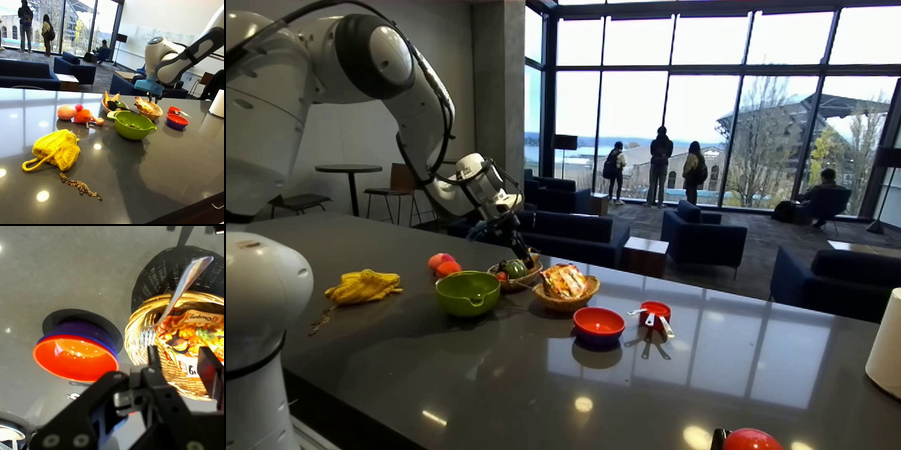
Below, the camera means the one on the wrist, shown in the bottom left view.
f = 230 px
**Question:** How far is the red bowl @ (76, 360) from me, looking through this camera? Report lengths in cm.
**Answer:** 44.1 cm

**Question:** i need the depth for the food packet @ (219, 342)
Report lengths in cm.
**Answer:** 24.8 cm

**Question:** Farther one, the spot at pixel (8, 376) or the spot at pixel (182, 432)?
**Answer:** the spot at pixel (8, 376)

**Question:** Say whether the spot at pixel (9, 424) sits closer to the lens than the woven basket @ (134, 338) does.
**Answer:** nope

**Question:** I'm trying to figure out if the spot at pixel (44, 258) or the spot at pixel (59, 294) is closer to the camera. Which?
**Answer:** the spot at pixel (44, 258)

